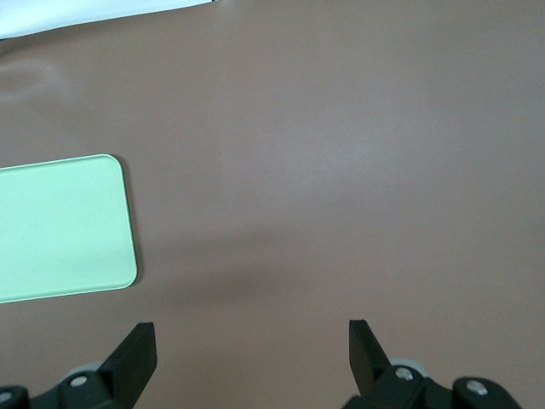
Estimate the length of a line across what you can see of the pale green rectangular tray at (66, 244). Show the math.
True size: about 26.3 cm
Edges: (53, 162), (69, 293)
Apparent size = sqrt((69 - 53)^2 + (293 - 162)^2) = 132 px
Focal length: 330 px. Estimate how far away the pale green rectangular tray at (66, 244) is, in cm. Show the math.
Depth = focal length * true size / apparent size = 330 * 26.3 / 132 = 65.8 cm
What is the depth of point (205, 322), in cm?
65.4
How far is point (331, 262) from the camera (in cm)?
63.8
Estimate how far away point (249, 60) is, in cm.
62.3
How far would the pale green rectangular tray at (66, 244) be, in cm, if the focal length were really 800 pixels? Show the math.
Depth = focal length * true size / apparent size = 800 * 26.3 / 132 = 159.4 cm
